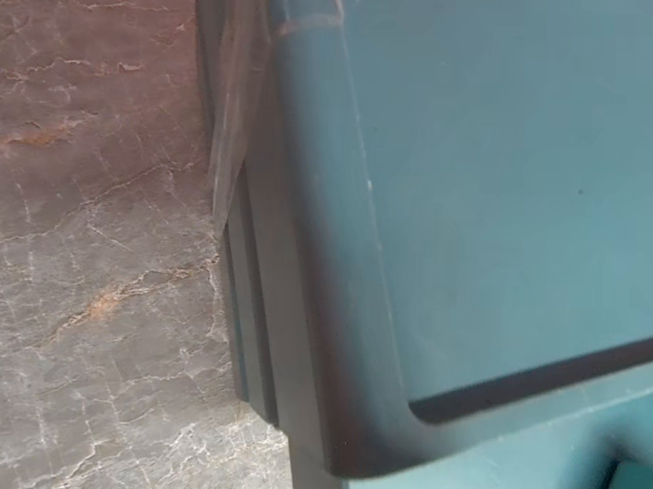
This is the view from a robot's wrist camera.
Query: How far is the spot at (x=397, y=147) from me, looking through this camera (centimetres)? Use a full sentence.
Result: From the lens, the spot at (x=397, y=147) is about 10.1 cm away.
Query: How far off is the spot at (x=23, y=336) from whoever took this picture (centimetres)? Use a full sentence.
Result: The spot at (x=23, y=336) has a depth from the camera of 27.4 cm.
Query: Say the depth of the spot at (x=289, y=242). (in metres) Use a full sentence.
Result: Relative to the camera, the spot at (x=289, y=242) sits at a depth of 0.100 m.
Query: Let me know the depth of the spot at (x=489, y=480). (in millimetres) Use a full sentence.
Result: Looking through the camera, the spot at (x=489, y=480) is about 166 mm away.
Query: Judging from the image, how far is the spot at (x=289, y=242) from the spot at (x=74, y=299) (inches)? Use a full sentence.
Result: distance from the spot at (x=289, y=242) to the spot at (x=74, y=299) is roughly 9.1 in
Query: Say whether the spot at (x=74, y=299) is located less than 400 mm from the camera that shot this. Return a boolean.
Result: true
